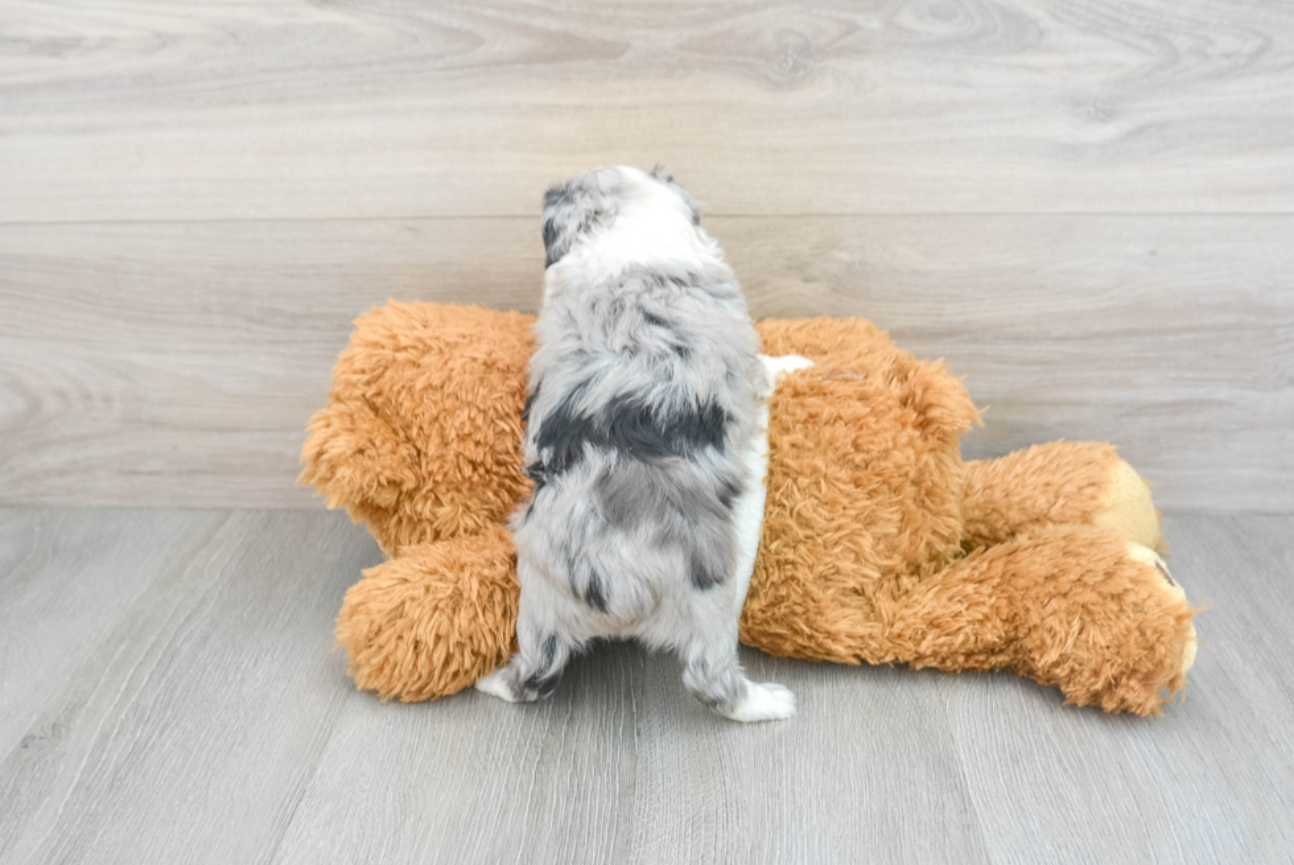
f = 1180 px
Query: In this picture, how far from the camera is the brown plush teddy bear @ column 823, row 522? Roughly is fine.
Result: 74 centimetres
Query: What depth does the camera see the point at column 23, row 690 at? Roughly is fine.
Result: 78 centimetres
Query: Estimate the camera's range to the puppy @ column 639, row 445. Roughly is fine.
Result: 67 centimetres
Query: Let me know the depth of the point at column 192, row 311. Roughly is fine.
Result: 92 centimetres
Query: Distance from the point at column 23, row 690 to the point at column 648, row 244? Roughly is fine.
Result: 51 centimetres
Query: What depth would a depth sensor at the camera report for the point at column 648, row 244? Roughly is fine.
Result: 74 centimetres
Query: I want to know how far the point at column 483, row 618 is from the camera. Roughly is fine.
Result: 74 centimetres
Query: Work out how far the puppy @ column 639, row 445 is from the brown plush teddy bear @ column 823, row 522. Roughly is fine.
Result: 14 centimetres
